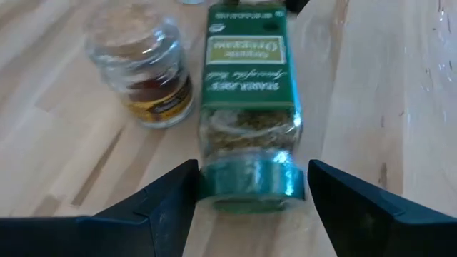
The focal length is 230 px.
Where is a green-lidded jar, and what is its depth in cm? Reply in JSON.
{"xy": [253, 182], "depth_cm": 8.3}
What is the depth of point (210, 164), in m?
0.090
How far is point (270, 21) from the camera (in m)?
0.113
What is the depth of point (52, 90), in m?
0.147
